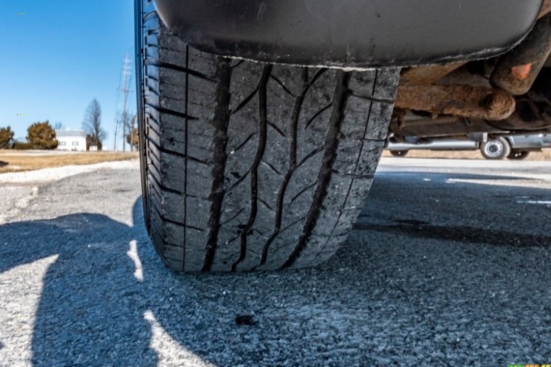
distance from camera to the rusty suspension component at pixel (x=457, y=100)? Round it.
67 centimetres
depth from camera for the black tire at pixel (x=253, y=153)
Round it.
43 centimetres
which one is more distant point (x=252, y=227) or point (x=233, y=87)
point (x=252, y=227)
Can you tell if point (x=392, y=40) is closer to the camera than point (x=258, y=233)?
yes
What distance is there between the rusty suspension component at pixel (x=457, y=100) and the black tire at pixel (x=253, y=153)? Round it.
40 centimetres
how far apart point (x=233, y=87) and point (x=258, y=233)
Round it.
18 centimetres
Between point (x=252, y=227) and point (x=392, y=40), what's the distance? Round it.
27 centimetres
